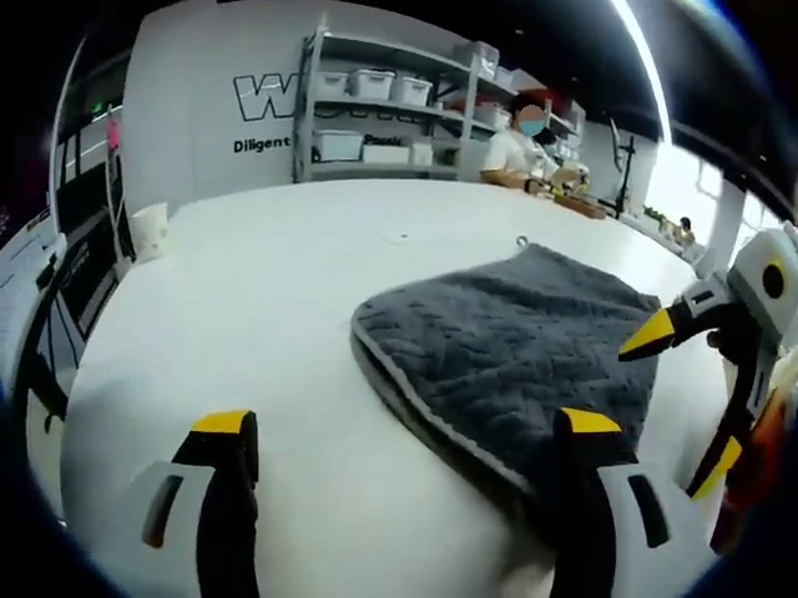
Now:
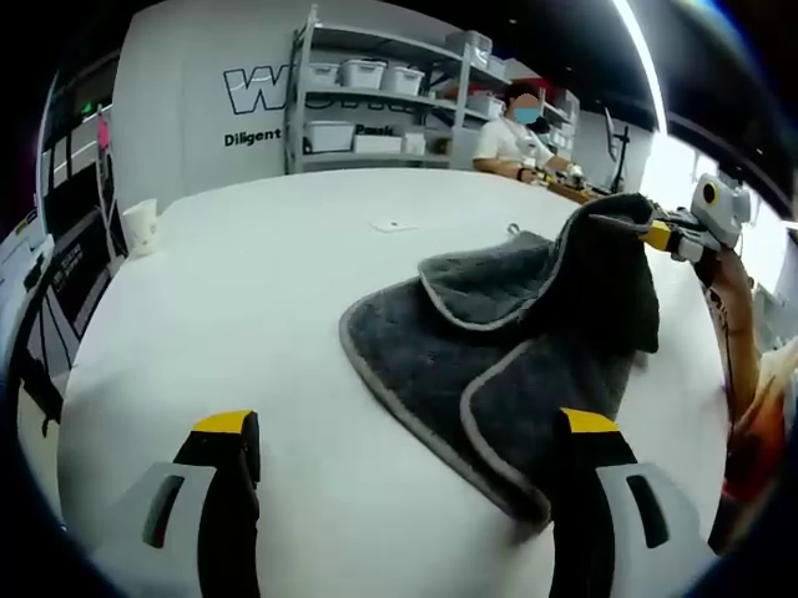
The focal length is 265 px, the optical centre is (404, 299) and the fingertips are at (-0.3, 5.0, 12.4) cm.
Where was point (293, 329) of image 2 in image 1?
[301, 334]
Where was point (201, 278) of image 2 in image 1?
[210, 282]
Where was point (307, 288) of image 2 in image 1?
[316, 294]
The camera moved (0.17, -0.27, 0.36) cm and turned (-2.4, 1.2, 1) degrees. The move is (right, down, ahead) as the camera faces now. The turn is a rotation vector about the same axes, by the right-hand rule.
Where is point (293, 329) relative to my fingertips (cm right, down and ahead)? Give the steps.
Same point in image 1: (301, 334)
Lens distortion: small
Corrected for the turn = (301, 334) rotated by (2.4, -1.2, -1) degrees = (296, 325)
Parallax in y = 325 - 329 = -4 px, too small to triangulate
Depth ~ 19.7 cm
Right of the camera ~ -8.8 cm
Down from the camera ~ 2.4 cm
Offset = (right, down, depth) - fingertips = (-8.8, 2.4, 19.7) - (-0.3, 5.0, 12.4) = (-8.5, -2.6, 7.3) cm
Between the fingers? no
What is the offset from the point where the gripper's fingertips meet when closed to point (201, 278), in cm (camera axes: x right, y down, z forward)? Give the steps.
Same point in image 1: (210, 282)
Lens distortion: too large to triangulate
Depth ~ 23.8 cm
Right of the camera ~ -23.3 cm
Down from the camera ~ -2.4 cm
Offset = (right, down, depth) - fingertips = (-23.3, -2.4, 23.8) - (-0.3, 5.0, 12.4) = (-23.0, -7.4, 11.4) cm
Between the fingers? no
